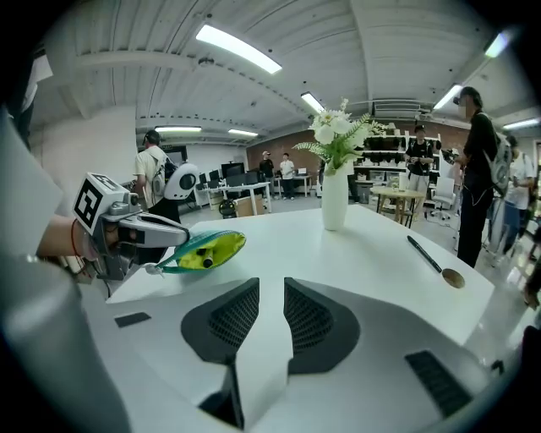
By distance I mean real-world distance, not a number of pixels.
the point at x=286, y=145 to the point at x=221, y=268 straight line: 5.6m.
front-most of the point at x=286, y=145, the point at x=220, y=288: The point at x=220, y=288.
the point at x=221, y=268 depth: 0.3m.
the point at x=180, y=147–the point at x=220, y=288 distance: 6.0m.
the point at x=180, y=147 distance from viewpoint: 4.1m.
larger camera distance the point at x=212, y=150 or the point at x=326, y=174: The point at x=212, y=150.
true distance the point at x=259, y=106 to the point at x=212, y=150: 3.1m.
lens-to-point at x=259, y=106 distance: 2.9m.
